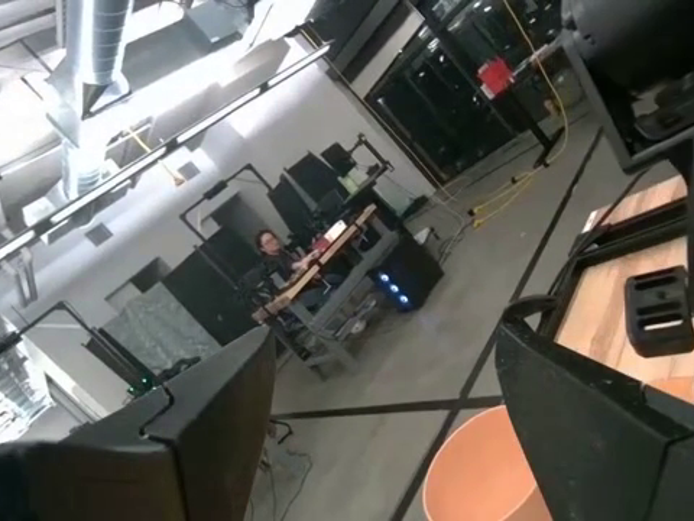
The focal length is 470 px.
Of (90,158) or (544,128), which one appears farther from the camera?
(544,128)

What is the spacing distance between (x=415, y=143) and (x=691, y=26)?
16.542 ft

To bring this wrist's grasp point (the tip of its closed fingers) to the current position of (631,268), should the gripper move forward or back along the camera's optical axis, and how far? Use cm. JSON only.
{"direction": "forward", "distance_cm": 56.6}

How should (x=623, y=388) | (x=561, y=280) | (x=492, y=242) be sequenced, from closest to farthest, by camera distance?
(x=623, y=388) → (x=561, y=280) → (x=492, y=242)

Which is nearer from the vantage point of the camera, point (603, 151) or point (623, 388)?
point (623, 388)

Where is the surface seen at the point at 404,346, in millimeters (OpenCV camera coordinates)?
(425, 639, 3476)

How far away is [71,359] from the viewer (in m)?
3.963

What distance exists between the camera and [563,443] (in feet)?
0.261

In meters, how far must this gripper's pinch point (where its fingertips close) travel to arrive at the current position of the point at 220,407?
0.049

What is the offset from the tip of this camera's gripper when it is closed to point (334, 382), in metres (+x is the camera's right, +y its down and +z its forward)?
(-0.113, 1.010, 3.835)

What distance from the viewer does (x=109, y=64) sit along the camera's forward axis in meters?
2.902

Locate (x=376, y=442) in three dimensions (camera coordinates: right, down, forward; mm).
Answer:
(172, 1049, 2692)

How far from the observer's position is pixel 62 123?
3.456 metres

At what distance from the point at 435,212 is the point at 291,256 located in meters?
1.866

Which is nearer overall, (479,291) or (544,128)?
(479,291)

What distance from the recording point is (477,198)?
4.902 meters

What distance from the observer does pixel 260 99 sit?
4.823 meters

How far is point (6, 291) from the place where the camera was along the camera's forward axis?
4.326 m

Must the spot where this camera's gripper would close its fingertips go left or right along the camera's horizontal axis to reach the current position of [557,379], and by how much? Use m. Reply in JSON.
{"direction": "right", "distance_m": 0.026}

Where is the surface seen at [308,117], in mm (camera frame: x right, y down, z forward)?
(-401, -1495, 4936)

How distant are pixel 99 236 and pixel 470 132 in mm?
3857

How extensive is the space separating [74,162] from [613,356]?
413.7 centimetres

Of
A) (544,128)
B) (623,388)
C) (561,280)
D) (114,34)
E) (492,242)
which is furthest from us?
(544,128)

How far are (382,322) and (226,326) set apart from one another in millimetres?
1445

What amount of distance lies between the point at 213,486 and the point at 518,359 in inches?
2.44

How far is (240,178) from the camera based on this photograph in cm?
449.1

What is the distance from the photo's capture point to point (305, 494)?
279.6cm
